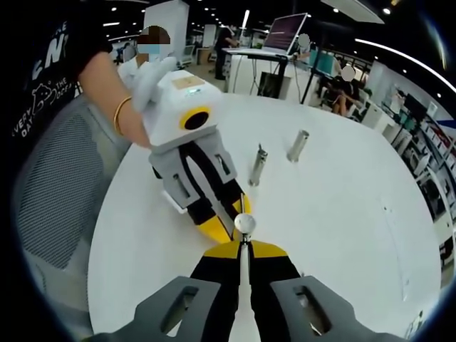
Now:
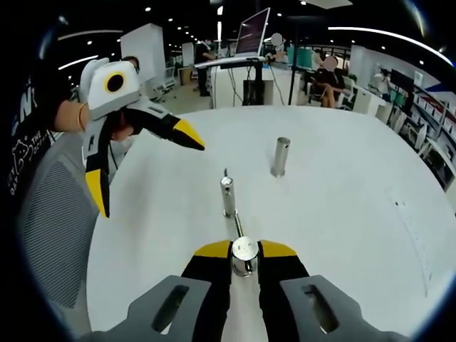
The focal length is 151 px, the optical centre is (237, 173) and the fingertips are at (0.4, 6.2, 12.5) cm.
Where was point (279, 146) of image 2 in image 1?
[300, 136]
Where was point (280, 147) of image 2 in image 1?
[300, 137]
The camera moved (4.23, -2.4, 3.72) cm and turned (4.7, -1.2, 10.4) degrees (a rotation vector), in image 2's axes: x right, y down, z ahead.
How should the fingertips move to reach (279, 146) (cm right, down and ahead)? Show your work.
Match in image 1: (300, 136)
Lens distortion: too large to triangulate
Depth ≈ 20.8 cm
Right of the camera ≈ 6.0 cm
Down from the camera ≈ -4.0 cm
Offset = (right, down, depth) - fingertips = (6.0, -4.0, 20.8) - (0.4, 6.2, 12.5) = (5.6, -10.2, 8.3) cm
Between the fingers? no
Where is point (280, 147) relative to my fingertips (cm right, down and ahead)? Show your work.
Match in image 1: (300, 137)
Lens distortion: too large to triangulate
Depth ≈ 20.8 cm
Right of the camera ≈ 6.1 cm
Down from the camera ≈ -3.8 cm
Offset = (right, down, depth) - fingertips = (6.1, -3.8, 20.8) - (0.4, 6.2, 12.5) = (5.7, -10.0, 8.3) cm
Between the fingers? no
